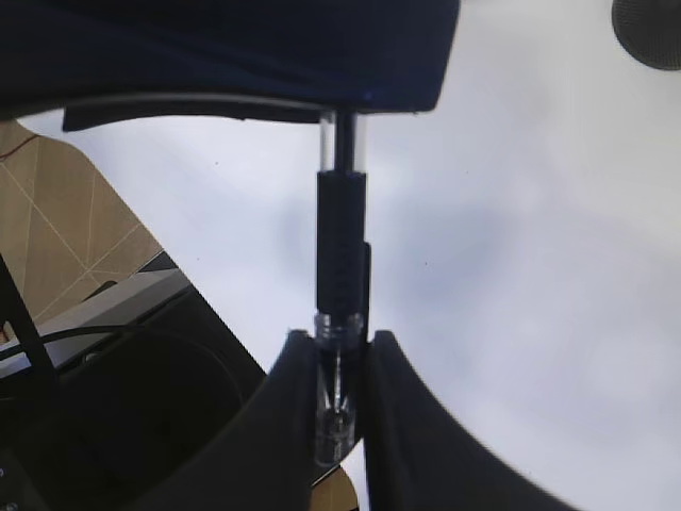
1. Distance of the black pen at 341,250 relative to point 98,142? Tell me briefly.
About 36.1 cm.
